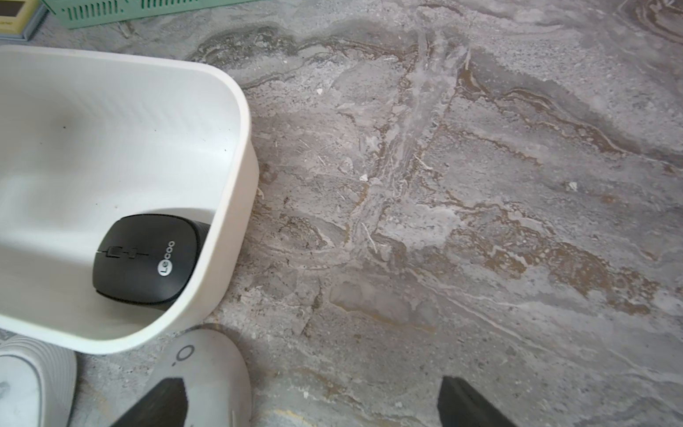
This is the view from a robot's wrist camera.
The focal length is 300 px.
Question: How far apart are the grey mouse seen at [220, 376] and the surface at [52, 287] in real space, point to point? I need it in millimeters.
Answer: approximately 149 mm

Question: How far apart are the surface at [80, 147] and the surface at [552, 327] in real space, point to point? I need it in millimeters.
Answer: approximately 385 mm

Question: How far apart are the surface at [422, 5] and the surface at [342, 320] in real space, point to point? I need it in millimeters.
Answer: approximately 275 mm

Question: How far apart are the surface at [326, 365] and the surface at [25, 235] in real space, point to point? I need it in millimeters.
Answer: approximately 261 mm

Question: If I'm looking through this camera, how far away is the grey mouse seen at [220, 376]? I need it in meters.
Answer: approximately 0.16 m

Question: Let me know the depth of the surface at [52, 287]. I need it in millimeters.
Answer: approximately 194 mm

